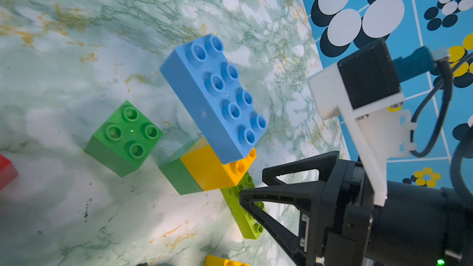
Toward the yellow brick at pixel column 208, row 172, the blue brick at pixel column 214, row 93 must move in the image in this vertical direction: down.
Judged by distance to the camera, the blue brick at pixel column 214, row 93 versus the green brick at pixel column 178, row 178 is closer.
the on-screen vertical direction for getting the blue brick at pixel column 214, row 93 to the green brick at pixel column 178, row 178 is down
